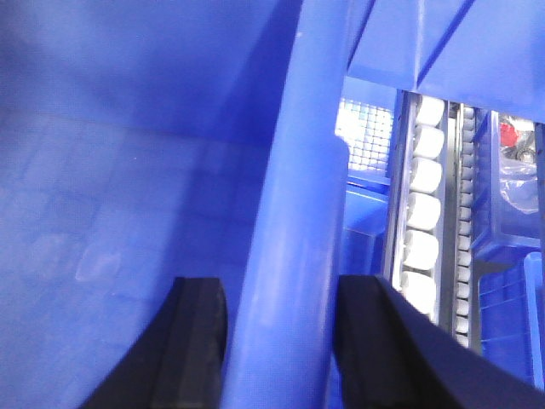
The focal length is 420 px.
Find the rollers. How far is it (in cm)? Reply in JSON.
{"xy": [421, 213], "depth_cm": 37.1}
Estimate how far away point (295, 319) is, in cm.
9.7
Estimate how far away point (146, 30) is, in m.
0.231
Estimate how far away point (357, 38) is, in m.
0.376
